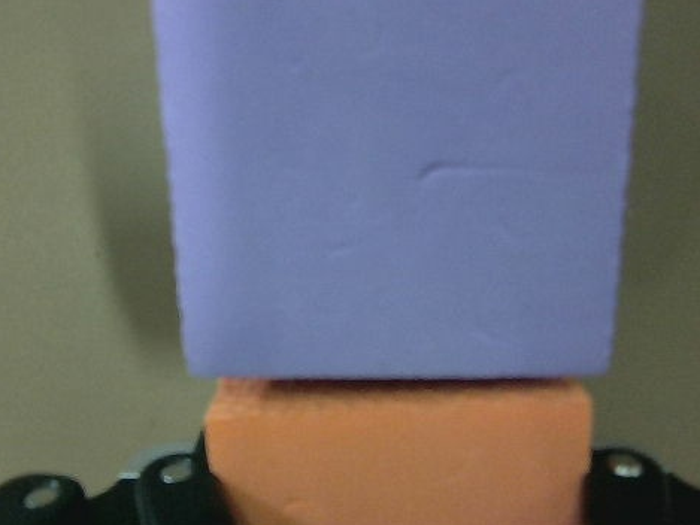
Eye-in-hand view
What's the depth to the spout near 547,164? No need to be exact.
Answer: This photo doesn't show any spout.
Give a pixel on the purple block, and its distance along the optical axis in cm.
Answer: 396,152, 9cm
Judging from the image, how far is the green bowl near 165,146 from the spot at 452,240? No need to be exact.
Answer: I can't spot any green bowl.
What's the depth of the spot at 5,509 in this frame? No need to be exact.
Answer: The camera is 10cm from the spot at 5,509.
Where in the image can you see the orange block?
Answer: 399,475
